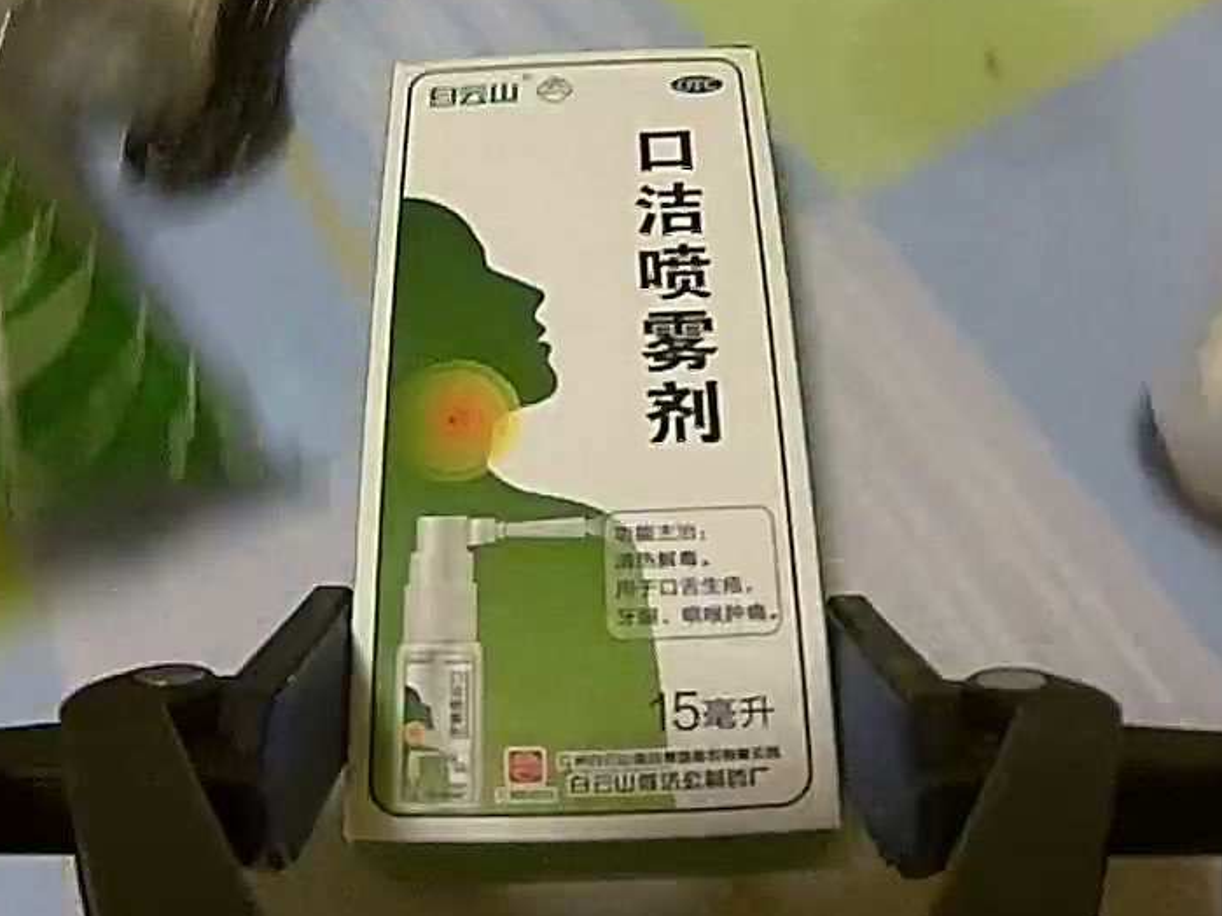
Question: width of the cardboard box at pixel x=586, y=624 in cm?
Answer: About 5.3 cm

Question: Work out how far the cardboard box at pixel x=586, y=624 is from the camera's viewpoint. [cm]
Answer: About 14.3 cm

